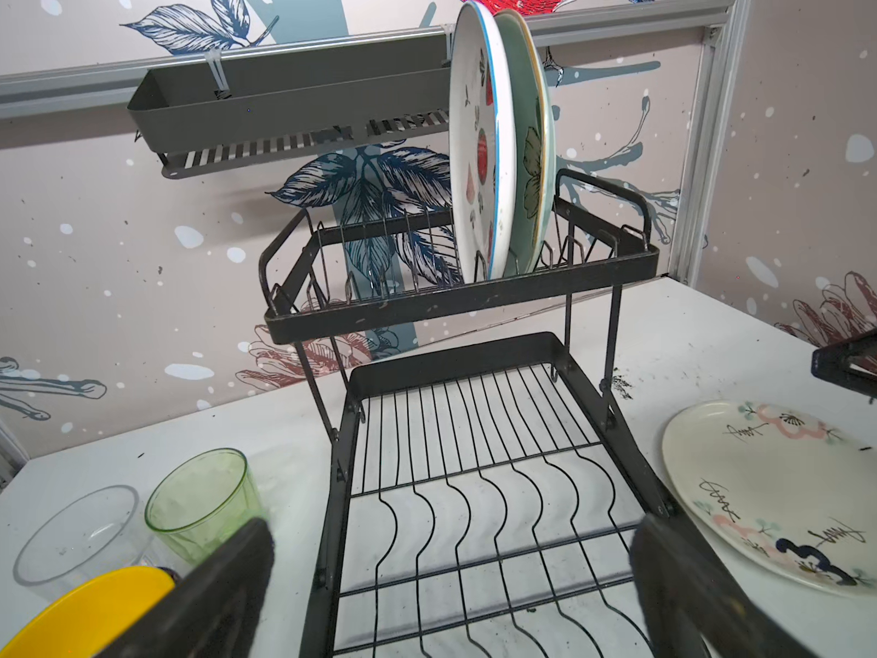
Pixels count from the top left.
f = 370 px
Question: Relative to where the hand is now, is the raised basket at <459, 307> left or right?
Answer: right

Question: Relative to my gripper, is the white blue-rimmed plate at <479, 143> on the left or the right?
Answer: right

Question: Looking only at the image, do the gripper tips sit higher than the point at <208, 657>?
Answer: yes

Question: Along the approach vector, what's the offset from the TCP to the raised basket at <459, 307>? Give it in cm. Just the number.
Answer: 15.8

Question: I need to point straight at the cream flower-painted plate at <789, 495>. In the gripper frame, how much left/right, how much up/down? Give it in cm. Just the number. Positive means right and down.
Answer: 31.8, 20.0

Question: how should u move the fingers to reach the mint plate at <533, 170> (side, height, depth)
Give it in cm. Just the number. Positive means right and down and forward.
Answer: 5.5, -6.3, 17.8

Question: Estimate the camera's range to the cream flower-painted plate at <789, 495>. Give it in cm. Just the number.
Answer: 34.1

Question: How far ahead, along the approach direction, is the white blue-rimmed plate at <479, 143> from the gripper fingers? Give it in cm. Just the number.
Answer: 27.3

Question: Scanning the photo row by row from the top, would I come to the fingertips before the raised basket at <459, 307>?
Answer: no

